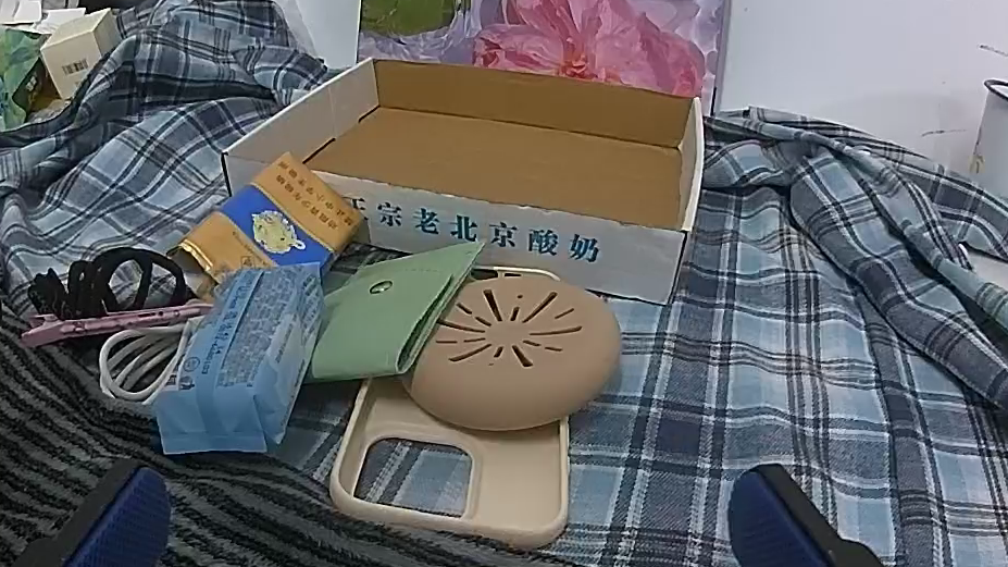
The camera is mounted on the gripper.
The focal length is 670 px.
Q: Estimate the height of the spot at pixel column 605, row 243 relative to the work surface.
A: roughly 0.021m
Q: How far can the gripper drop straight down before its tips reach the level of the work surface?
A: roughly 0.054m
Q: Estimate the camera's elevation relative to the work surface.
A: roughly 0.151m
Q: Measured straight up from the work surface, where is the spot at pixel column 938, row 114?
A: roughly 0.055m
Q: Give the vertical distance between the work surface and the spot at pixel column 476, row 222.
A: roughly 0.019m
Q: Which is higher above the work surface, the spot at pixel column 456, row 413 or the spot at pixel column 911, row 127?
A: the spot at pixel column 911, row 127
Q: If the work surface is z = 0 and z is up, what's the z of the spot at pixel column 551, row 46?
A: roughly 0.060m
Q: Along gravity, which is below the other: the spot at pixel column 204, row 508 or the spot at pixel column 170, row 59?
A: the spot at pixel column 204, row 508
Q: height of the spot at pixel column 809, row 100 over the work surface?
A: roughly 0.038m
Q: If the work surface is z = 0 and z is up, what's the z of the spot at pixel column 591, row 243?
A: roughly 0.019m
